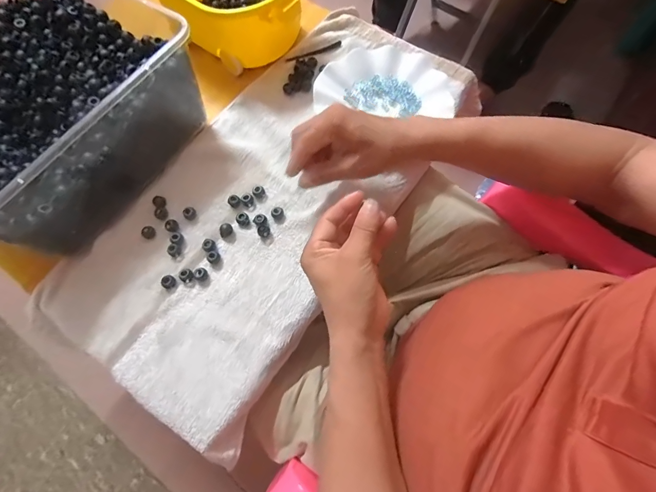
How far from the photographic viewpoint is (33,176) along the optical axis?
0.310 metres

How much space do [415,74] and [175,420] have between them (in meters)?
0.527

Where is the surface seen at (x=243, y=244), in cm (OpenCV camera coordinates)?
(-10.3, -0.2, 42.5)

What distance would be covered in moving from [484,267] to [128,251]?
1.464 ft

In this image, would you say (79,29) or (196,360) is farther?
(79,29)

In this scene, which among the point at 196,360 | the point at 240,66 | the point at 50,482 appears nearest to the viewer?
the point at 196,360

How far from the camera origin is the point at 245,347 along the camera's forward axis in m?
0.380

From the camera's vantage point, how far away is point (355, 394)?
0.279 metres

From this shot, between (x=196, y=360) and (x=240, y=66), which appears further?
(x=240, y=66)

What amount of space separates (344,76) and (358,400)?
16.75 inches

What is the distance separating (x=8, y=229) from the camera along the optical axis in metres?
0.336

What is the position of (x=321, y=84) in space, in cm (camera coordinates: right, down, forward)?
(-1.0, -22.5, 48.5)

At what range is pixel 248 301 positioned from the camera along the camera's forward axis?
40.0cm

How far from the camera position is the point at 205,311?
39.7 cm

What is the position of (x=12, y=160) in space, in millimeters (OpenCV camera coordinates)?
(-358, -97, 395)

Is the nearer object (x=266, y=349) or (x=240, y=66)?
(x=266, y=349)

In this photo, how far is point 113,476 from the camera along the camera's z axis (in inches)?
30.46

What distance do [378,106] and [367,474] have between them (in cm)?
43.4

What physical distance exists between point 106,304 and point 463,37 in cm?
135.6

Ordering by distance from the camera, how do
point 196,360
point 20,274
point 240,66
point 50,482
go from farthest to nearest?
point 50,482
point 240,66
point 20,274
point 196,360

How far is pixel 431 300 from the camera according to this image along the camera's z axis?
435 mm

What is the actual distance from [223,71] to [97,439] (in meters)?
0.851

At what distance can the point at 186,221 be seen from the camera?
0.438 metres
